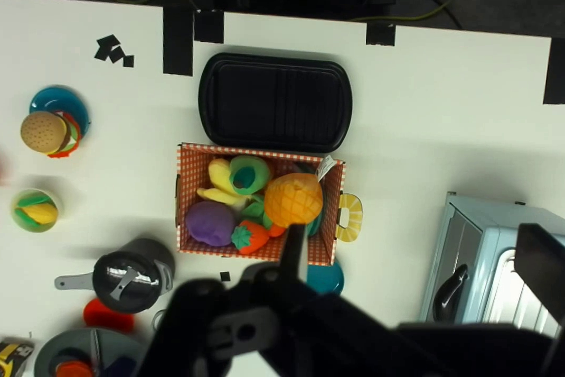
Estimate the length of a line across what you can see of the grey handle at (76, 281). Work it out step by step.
Actual size ≈ 6.3 cm
Edges: (54, 281), (92, 281)
Size in pixels = 92 - 54 = 38 px
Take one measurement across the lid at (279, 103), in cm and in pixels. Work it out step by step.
Actual size ≈ 25.9 cm
Edges: (199, 97), (351, 109)
Size in pixels = √((351 - 199)² + (109 - 97)²) = 152 px
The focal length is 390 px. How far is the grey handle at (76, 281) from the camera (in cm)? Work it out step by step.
Depth = focal length · actual size / size in pixels = 390 · 6.3 / 38 = 64.7 cm
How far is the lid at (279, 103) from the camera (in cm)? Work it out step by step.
Depth = focal length · actual size / size in pixels = 390 · 25.9 / 152 = 66.5 cm
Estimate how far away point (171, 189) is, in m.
0.706
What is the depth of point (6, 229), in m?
0.706
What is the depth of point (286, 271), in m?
0.119
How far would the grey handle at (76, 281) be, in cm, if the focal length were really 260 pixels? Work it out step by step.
Depth = focal length · actual size / size in pixels = 260 · 6.3 / 38 = 43.1 cm
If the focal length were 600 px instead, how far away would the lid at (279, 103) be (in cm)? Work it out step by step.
Depth = focal length · actual size / size in pixels = 600 · 25.9 / 152 = 102.2 cm
